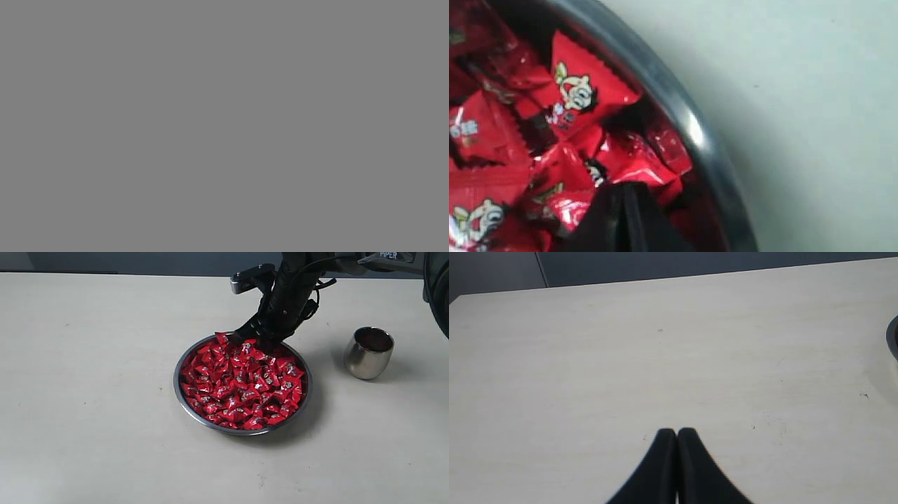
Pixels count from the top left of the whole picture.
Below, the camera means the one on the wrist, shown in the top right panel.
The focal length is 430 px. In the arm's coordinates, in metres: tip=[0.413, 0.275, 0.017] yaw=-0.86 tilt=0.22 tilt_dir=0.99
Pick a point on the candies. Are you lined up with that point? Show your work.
Candies: at (479, 160)
Where the gripper would land: (627, 172)
Error right in the image ≈ -0.047 m
Error up in the image ≈ 0.008 m
Image right, in the arm's axes = (cos(yaw), sin(yaw)) = (cos(-0.86), sin(-0.86)) = (0.652, -0.758)
Image up, in the arm's axes = (-sin(yaw), cos(yaw)) = (0.758, 0.652)
Move = error right * image right + error up * image up = -0.047 * (0.652, -0.758) + 0.008 * (0.758, 0.652) = (-0.025, 0.041) m
New position = tip + move = (0.413, 0.275) + (-0.025, 0.041) = (0.388, 0.316) m
Length of the move = sqrt((-0.025)^2 + 0.041^2) = 0.048 m
Lined up (within 0.02 m)? 0.048 >= 0.02, so no
